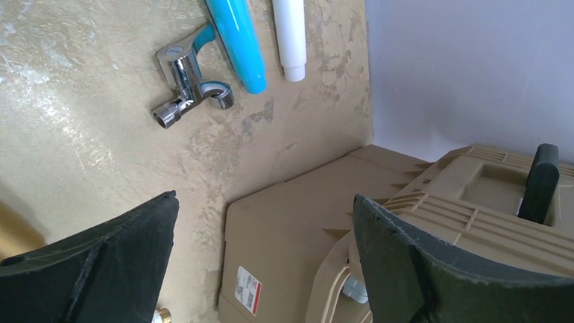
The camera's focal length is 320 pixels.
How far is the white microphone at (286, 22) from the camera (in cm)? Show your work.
Actual size ≈ 3.2 cm
Edges: (275, 23), (304, 22)
Apparent size = sqrt((304 - 275)^2 + (23 - 22)^2) = 29 px
Depth = focal length * actual size / apparent size = 320 * 3.2 / 29 = 35.3 cm
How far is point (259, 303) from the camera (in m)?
0.382
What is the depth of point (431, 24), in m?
0.477
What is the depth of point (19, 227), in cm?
22.1
